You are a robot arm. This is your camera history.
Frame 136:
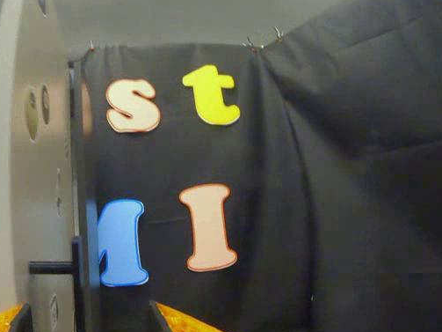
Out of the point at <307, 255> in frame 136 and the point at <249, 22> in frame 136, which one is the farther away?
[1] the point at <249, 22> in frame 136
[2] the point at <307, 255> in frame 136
[1]
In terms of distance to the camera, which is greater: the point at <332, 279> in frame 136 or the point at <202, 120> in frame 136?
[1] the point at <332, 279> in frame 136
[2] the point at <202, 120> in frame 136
[2]
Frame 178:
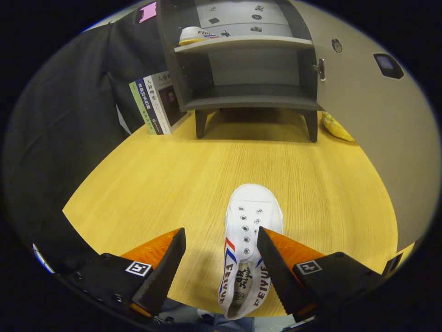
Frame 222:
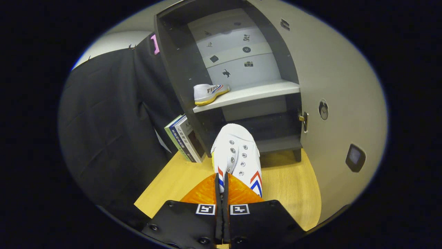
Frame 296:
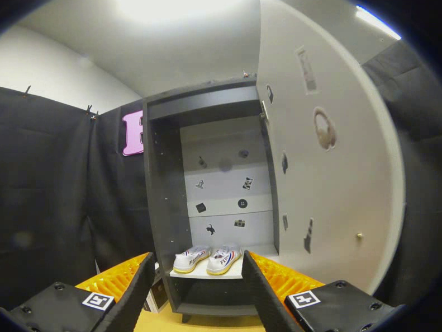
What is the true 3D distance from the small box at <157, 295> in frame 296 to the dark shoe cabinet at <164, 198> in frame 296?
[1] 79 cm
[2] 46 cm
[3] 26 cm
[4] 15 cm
[2]
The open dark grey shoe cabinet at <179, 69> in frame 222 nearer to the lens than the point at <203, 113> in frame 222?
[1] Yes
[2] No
[1]
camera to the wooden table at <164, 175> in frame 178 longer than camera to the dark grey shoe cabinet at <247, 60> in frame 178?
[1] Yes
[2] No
[2]
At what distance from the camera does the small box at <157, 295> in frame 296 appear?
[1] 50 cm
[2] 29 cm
[1]
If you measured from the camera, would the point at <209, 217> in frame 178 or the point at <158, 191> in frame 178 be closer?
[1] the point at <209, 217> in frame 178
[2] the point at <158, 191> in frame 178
[1]
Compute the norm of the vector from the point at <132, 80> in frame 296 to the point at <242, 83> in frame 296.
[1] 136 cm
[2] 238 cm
[2]
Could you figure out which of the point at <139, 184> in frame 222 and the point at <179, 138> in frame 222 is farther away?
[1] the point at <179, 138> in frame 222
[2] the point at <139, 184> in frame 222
[2]
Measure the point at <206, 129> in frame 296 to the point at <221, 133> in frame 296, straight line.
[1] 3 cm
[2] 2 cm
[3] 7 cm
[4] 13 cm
[3]
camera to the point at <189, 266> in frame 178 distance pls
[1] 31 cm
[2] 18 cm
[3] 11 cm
[2]
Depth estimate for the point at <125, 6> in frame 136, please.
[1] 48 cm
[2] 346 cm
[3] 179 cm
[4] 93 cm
[3]
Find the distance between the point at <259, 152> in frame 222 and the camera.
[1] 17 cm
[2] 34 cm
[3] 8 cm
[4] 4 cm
[2]
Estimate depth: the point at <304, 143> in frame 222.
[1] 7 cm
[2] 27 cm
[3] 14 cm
[2]
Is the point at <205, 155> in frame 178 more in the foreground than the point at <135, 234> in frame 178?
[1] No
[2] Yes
[1]
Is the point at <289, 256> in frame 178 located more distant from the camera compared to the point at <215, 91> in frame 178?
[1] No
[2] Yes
[1]
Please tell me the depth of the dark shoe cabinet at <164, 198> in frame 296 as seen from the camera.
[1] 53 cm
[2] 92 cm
[1]
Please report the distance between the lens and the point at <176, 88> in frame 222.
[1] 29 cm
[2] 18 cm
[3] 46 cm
[1]
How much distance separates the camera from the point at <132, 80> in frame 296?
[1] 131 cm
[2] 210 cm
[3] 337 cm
[2]
